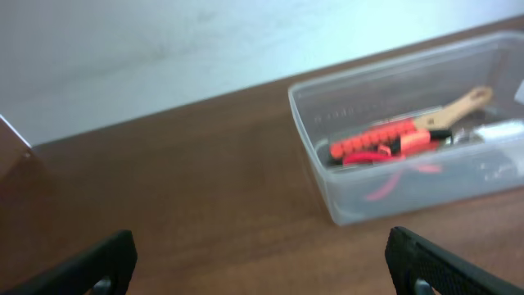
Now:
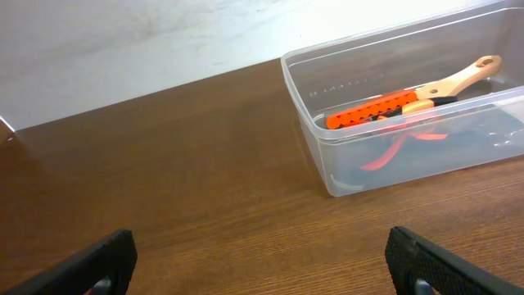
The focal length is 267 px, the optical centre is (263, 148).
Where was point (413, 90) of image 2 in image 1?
[412, 120]
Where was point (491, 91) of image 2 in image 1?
[483, 123]
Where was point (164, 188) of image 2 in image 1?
[178, 211]
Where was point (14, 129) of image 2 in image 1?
[30, 145]
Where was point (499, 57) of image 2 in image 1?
[490, 90]
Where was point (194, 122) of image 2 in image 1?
[204, 143]
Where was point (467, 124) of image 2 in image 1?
[458, 165]
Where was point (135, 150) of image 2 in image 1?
[148, 170]
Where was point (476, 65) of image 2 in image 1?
[469, 97]
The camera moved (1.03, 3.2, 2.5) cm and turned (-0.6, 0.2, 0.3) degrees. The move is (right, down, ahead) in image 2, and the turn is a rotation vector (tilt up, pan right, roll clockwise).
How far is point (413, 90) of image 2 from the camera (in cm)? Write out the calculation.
Same point in image 1: (412, 120)
Lens distortion: small
With the camera's turn undone = (412, 120) rotated by (0.6, -0.2, -0.3) degrees = (411, 116)
Shift in y = 116 - 90 = 26 px
Pixels from centre = 116 - 148 = -32 px
Depth = (focal length * move down - pixels from centre * move ahead) / shift = (267 * 3.2 - (-32) * 2.5) / 26 = (854.4 - (-80)) / 26 = 934.4 / 26 = 35.9 cm
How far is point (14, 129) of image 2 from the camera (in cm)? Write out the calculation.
Same point in image 1: (30, 145)
Lens distortion: small
With the camera's turn undone = (30, 145) rotated by (0.6, -0.2, -0.3) degrees = (28, 143)
Shift in x = 28 - 14 = 14 px
Pixels from centre = 28 - 263 = -235 px
Depth = (focal length * move right - pixels from centre * move ahead) / shift = (267 * 1.03 - (-235) * 2.5) / 14 = (275.01 - (-587.5)) / 14 = 862.51 / 14 = 61.6 cm
